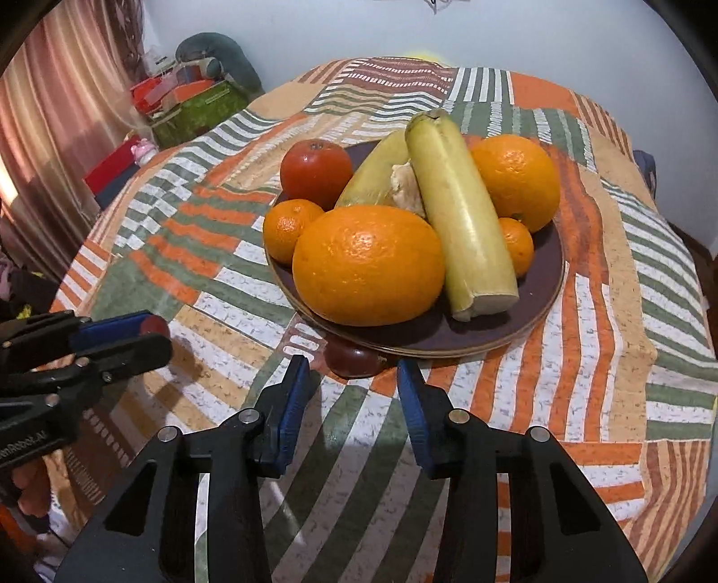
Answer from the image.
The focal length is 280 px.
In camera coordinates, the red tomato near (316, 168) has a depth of 15.4 centimeters.
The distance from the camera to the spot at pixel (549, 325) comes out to 12.6 centimeters.
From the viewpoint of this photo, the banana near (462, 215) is 10.8 centimeters away.
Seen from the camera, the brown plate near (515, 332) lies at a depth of 11.0 centimeters.
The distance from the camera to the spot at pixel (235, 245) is 19.1 centimeters.
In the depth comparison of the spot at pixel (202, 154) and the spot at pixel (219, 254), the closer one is the spot at pixel (219, 254).
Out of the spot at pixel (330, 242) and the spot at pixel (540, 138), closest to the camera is the spot at pixel (330, 242).
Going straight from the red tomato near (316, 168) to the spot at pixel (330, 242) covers 8.2 centimeters.
